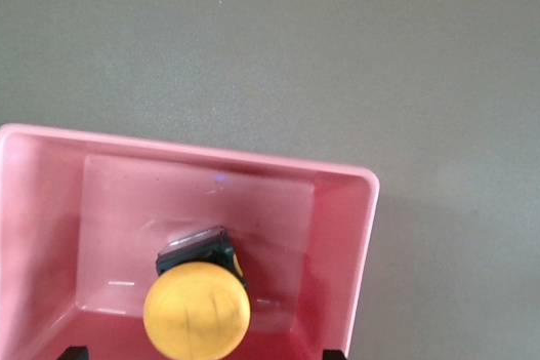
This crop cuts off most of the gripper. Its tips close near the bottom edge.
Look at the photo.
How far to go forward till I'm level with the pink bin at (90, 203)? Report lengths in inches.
Around 2.4 inches forward.
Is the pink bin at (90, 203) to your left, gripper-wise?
Yes
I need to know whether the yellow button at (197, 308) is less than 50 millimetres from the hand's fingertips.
Yes
